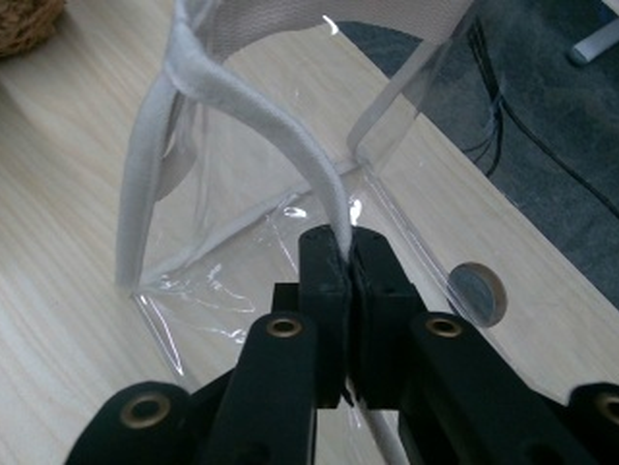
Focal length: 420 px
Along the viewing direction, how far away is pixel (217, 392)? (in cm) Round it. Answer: 7
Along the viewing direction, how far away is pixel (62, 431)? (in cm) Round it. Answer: 24
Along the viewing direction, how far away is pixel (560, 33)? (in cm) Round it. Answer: 141
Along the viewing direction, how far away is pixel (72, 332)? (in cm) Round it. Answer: 25
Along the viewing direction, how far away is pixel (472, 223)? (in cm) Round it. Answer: 34
